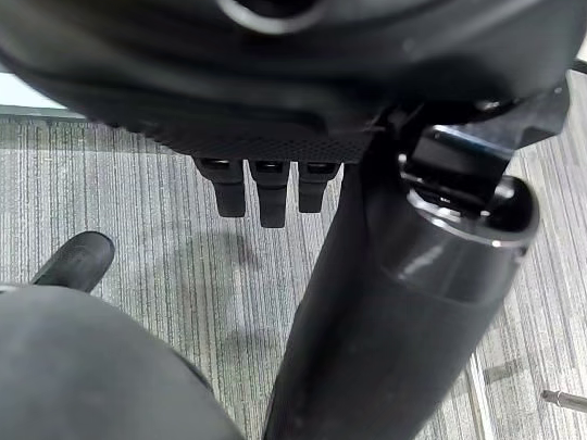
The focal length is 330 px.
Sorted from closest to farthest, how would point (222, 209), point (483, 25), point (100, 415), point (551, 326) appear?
1. point (483, 25)
2. point (100, 415)
3. point (222, 209)
4. point (551, 326)

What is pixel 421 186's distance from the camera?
6.1 cm

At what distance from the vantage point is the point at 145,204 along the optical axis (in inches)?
21.36

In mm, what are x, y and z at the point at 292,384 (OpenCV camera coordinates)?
(0, 43, 85)

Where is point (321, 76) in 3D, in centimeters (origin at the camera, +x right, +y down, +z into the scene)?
(0.4, -2.3, 5.3)

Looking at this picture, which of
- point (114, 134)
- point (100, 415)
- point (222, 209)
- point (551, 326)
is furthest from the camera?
point (551, 326)

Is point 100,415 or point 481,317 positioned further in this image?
point 100,415

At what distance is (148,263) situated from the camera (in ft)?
1.739

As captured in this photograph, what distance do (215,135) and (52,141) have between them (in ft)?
1.856

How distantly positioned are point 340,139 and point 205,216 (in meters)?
0.529

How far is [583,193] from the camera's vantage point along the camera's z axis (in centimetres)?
99.6

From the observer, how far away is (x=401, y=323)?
2.46 inches

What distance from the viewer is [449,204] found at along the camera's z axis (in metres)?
0.059

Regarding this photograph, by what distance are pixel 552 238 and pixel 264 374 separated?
87.9 cm

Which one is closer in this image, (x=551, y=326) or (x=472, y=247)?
(x=472, y=247)

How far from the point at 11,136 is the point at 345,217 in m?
0.604

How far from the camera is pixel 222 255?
57.2cm

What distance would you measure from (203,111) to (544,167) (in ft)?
3.874

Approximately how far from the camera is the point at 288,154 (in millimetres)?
80

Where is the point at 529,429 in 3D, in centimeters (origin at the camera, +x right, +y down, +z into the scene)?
(55.6, 49.3, 73.9)

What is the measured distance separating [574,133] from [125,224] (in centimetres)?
133.9

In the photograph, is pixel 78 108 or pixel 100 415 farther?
pixel 100 415

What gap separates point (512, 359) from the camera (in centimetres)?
75.8
